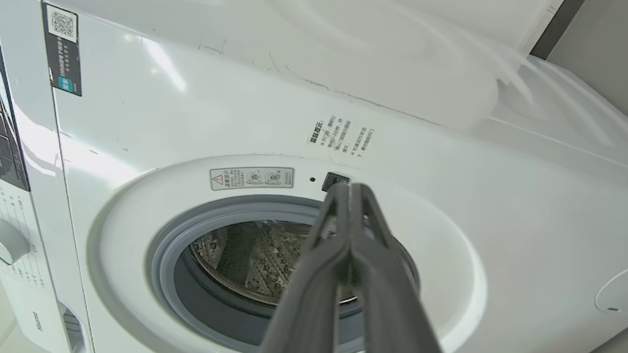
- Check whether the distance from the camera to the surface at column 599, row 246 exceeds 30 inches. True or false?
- False.
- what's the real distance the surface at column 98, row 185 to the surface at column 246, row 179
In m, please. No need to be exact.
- 0.14 metres.
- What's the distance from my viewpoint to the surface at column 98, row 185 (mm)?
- 358 millimetres.
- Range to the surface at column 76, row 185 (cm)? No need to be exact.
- 36 centimetres.
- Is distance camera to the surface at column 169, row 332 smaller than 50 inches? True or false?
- True.
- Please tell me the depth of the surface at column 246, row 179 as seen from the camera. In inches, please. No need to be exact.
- 14 inches.
